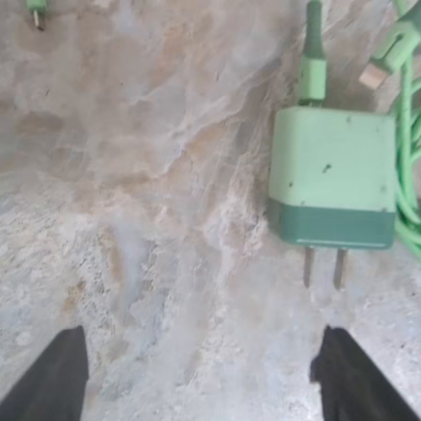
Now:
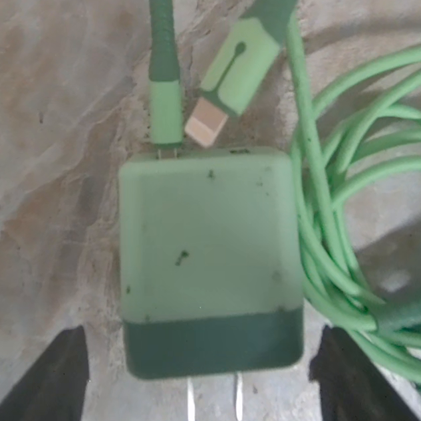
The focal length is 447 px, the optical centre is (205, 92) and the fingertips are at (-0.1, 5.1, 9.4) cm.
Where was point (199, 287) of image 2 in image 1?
[335, 188]
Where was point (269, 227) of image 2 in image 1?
[380, 158]
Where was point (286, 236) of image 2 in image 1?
[389, 166]
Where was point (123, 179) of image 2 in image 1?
[285, 117]
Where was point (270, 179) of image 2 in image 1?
[384, 128]
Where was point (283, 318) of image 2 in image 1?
[384, 216]
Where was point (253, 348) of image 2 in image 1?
[364, 232]
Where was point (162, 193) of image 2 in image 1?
[317, 126]
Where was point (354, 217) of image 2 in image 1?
[417, 176]
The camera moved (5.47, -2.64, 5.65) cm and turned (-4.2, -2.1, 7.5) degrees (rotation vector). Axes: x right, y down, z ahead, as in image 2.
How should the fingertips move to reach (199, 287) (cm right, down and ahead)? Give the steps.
In image 1: (335, 188)
Lens distortion: small
Without the rotation = (335, 188) rotated by (4.2, 2.1, -7.5) degrees = (361, 136)
Parallax in x = 361 - 199 = 162 px
Pixels from centre = 361 - 205 = 156 px
Depth = (focal length * move right - pixels from centre * move ahead) / parallax = (447 * 5.47 - 156 * 5.65) / 162 = (2445.09 - 881.4) / 162 = 1563.69 / 162 = 9.7 cm
Right of the camera ≈ -0.1 cm
Down from the camera ≈ 3.9 cm
Offset = (right, down, depth) - fingertips = (-0.1, 3.9, 9.7) - (-0.1, 5.1, 9.4) = (0.0, -1.2, 0.3) cm
Between the fingers? maybe
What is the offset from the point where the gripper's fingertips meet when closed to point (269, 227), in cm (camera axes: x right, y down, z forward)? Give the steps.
In image 1: (380, 158)
Lens distortion: small
Without the rotation = (380, 158) rotated by (4.2, 2.1, -7.5) degrees = (403, 101)
Parallax in x = 403 - 269 = 134 px
Pixels from centre = 403 - 205 = 198 px
Depth = (focal length * move right - pixels from centre * move ahead) / parallax = (447 * 5.47 - 198 * 5.65) / 134 = (2445.09 - 1118.7) / 134 = 1326.39 / 134 = 9.9 cm
Right of the camera ≈ 1.4 cm
Down from the camera ≈ 2.8 cm
Offset = (right, down, depth) - fingertips = (1.4, 2.8, 9.9) - (-0.1, 5.1, 9.4) = (1.5, -2.3, 0.5) cm
Between the fingers? no
